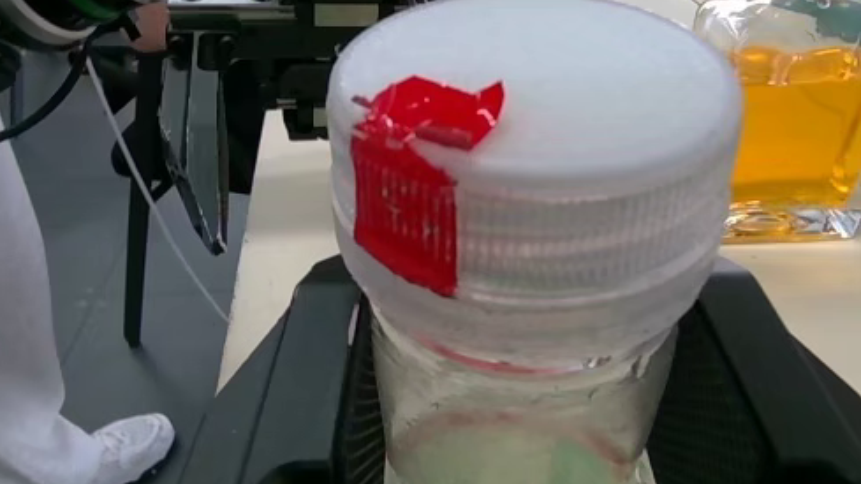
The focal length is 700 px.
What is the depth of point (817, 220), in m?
0.359
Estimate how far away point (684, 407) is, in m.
0.072
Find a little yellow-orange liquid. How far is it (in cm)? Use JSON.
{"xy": [819, 104], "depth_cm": 32.1}
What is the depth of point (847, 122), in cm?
32.5
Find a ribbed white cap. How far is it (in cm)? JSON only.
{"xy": [592, 196], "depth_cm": 5.3}
